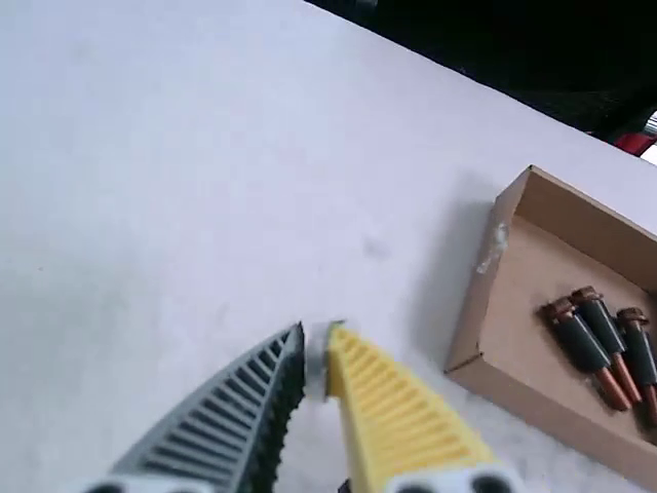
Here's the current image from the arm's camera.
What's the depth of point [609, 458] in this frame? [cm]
about 25.9 centimetres
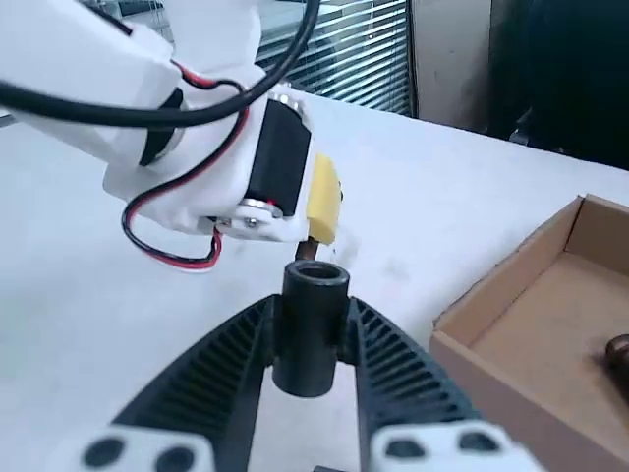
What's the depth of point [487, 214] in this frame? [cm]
about 32.8 centimetres
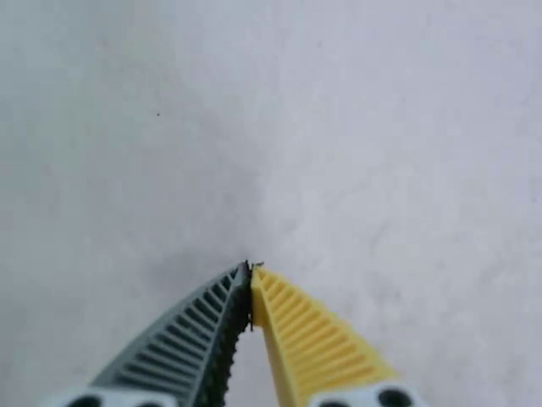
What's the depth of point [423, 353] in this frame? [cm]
about 14.7 centimetres
